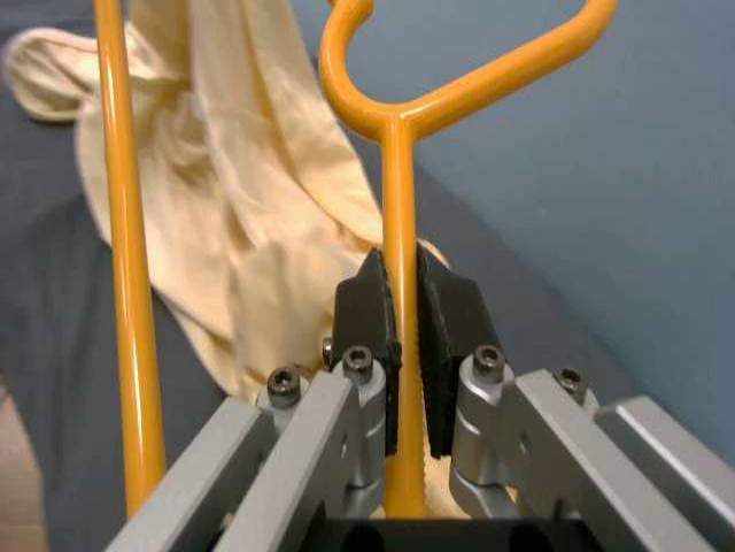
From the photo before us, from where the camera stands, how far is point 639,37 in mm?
439

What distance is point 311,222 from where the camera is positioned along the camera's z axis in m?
0.366

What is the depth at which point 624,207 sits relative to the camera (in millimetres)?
489

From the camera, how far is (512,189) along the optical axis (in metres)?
0.578

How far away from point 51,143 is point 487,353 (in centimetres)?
52.4

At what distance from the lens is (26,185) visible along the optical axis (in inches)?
15.18

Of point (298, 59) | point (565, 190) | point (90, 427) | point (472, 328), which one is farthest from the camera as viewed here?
point (565, 190)

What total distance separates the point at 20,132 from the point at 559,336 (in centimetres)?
67.0

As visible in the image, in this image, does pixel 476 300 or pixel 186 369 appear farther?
pixel 186 369

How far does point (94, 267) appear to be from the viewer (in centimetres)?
36.2

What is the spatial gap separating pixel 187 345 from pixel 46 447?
0.114 meters

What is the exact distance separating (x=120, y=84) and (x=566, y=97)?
0.528 meters

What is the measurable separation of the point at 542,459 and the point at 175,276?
34.3 cm

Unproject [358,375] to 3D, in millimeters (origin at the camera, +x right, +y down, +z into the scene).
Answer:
(-1, 16, 84)

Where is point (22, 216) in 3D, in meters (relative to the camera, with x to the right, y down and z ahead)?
(-0.342, -0.046, 0.369)

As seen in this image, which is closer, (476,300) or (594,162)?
(476,300)

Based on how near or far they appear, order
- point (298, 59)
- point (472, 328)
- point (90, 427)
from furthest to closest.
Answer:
1. point (298, 59)
2. point (90, 427)
3. point (472, 328)

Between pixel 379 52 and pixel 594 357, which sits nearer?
pixel 594 357

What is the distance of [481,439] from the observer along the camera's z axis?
8.7 cm

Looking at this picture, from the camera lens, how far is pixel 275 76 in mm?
394

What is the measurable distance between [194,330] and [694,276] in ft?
1.893

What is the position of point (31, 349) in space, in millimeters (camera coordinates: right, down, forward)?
(-287, 45, 317)

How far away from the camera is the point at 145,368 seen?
0.122 metres
